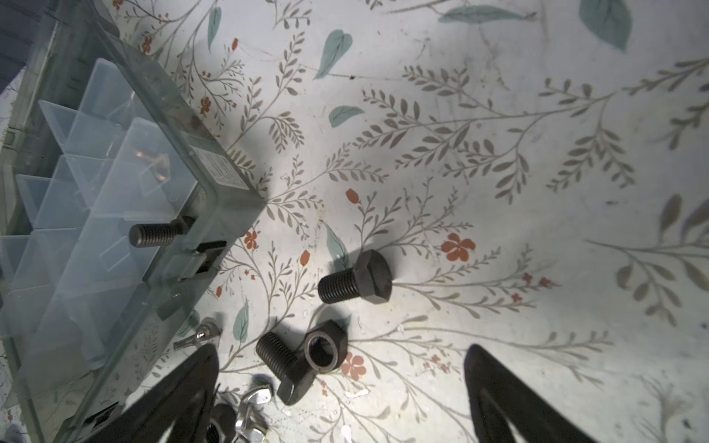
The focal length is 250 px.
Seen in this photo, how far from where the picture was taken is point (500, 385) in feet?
0.243

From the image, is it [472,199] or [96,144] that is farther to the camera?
[96,144]

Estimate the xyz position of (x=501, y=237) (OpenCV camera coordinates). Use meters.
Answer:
(0.077, 0.009, 0.121)

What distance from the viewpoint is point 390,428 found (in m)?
0.142

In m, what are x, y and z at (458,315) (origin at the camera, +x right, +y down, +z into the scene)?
(0.060, 0.047, 0.128)

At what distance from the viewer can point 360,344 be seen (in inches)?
5.91

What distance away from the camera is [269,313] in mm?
178

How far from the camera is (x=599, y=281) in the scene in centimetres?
10.6

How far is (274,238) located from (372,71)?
0.119 meters

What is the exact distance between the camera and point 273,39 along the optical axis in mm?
178

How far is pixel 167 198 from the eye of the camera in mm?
191

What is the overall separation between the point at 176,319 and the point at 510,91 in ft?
0.861

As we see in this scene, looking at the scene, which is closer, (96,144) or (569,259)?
(569,259)

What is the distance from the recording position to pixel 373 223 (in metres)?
0.147

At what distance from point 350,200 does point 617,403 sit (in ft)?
0.479

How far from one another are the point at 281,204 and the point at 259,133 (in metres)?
0.053

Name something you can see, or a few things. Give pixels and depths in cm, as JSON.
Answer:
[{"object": "black screw", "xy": [355, 282], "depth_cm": 13.3}]

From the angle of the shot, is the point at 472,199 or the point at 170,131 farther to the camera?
the point at 170,131
